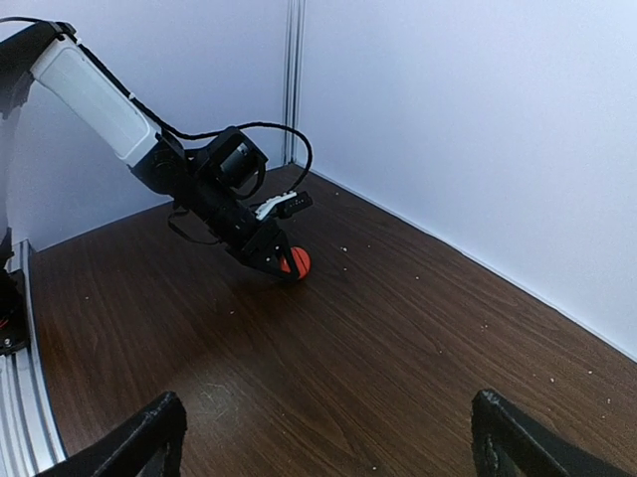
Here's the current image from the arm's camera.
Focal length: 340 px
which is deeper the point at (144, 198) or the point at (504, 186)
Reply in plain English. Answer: Comparing the point at (504, 186) and the point at (144, 198), the more distant object is the point at (144, 198).
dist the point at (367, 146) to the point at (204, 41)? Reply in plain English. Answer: A straight line from the point at (367, 146) to the point at (204, 41) would be 44.6 cm long.
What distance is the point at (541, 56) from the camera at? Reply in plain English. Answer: The image puts the point at (541, 56) at a depth of 40.9 cm.
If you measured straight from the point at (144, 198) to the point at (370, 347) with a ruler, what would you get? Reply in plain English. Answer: The distance from the point at (144, 198) to the point at (370, 347) is 60.3 cm.
